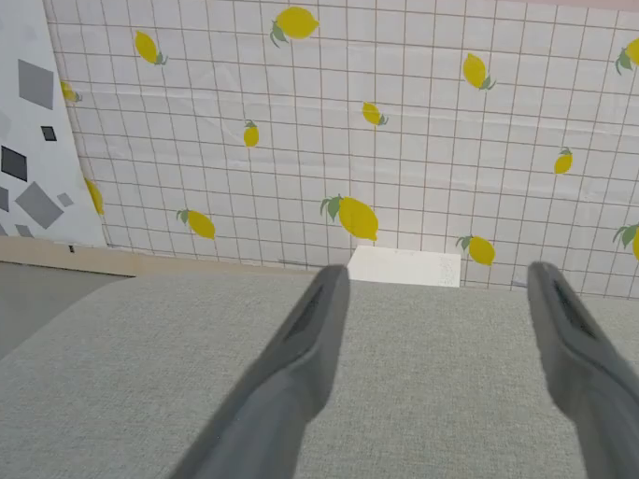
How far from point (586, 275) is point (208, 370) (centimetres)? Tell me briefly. It's about 80.2 cm.
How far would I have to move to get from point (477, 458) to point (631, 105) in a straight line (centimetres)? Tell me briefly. I get 73.8 cm.
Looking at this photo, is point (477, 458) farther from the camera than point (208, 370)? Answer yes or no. no
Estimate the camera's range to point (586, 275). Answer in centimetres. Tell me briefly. Around 84.6 cm.
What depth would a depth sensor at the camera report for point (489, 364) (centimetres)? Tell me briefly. Somewhere near 30.4 cm.
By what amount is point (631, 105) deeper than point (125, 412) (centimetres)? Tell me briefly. The gap is 39.0 cm.
